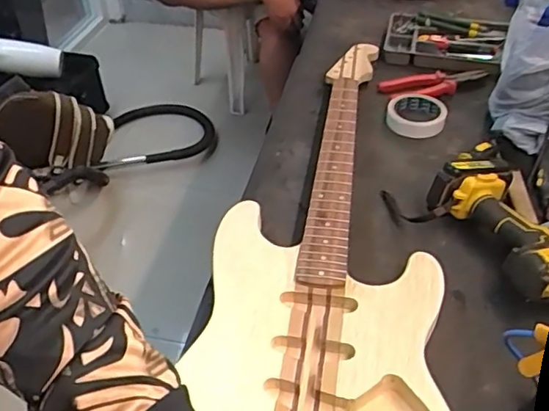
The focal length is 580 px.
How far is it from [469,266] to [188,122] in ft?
5.524

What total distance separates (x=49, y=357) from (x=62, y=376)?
13 millimetres

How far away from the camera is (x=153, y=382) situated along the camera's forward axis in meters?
0.324

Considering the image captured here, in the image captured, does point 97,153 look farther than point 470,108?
Yes

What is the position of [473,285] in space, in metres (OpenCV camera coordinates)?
(0.242, 0.098, 0.699)

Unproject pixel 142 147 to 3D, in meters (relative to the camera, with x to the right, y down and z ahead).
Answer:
(-0.485, -0.211, 2.108)

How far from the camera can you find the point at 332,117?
905mm

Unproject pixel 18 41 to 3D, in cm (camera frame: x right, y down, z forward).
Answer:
(-94.1, -60.3, 211.6)

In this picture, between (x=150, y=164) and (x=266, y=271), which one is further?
(x=150, y=164)

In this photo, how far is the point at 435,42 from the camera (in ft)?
3.614

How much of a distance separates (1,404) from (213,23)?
211.6cm

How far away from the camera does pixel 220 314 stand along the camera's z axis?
638 millimetres

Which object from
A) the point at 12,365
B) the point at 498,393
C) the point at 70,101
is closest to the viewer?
the point at 12,365

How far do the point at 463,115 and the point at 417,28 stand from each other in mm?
260

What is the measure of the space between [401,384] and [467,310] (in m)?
0.144

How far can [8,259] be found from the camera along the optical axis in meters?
0.316

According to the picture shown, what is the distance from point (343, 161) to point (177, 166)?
51.52 inches

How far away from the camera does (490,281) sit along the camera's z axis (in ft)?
2.287

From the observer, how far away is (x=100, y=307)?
1.089 ft

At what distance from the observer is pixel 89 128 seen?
6.218ft

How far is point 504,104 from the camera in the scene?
2.834ft

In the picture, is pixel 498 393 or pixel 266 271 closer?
pixel 498 393

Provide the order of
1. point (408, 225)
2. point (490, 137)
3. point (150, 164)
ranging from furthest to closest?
point (150, 164), point (490, 137), point (408, 225)
